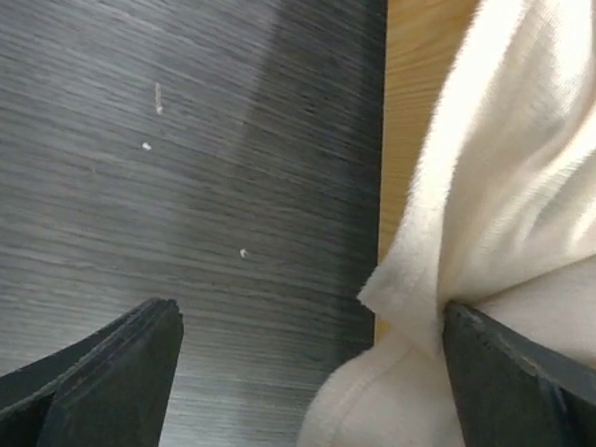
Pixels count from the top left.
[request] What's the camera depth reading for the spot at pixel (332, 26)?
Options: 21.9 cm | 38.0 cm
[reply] 21.9 cm
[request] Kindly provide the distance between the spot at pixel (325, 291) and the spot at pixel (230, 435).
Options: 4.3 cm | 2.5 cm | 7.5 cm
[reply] 7.5 cm
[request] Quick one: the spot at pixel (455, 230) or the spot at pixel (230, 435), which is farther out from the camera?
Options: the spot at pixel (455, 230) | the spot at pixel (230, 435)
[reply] the spot at pixel (230, 435)
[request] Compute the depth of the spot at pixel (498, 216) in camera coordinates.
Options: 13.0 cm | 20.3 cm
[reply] 13.0 cm
